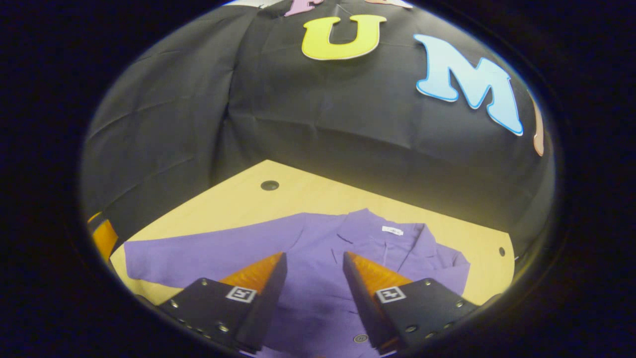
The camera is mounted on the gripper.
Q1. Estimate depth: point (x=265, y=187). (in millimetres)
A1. 446 millimetres

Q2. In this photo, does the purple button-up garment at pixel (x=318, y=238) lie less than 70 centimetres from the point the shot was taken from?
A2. yes

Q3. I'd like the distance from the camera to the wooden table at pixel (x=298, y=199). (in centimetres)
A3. 41.0 centimetres

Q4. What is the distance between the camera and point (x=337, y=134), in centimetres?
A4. 44.2 centimetres

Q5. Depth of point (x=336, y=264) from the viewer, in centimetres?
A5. 24.1 centimetres

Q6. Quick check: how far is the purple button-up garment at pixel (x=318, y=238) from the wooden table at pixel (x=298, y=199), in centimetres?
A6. 14.8 centimetres

